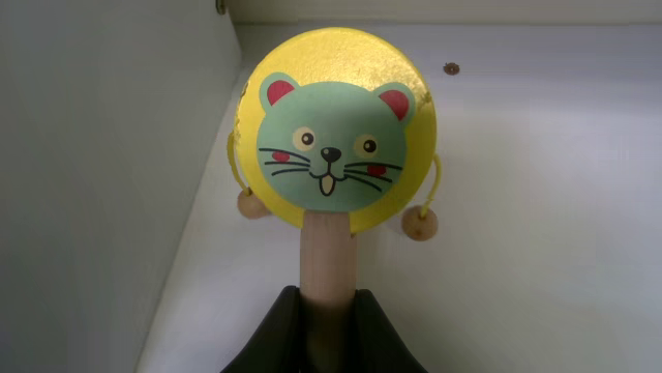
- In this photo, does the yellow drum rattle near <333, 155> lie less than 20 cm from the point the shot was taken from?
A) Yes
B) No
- A
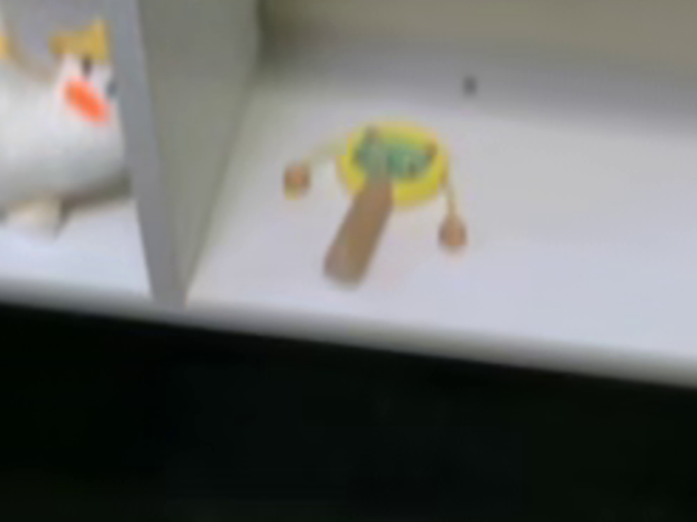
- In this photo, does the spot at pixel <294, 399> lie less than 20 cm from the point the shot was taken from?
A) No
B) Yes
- A
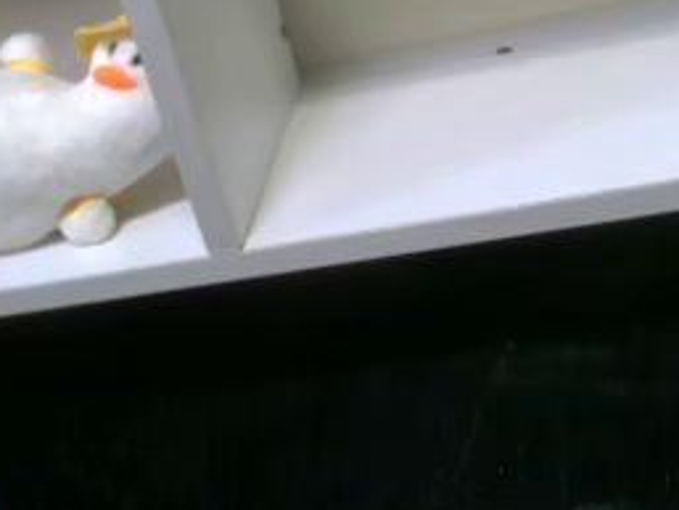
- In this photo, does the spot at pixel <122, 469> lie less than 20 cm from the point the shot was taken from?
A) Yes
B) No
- B
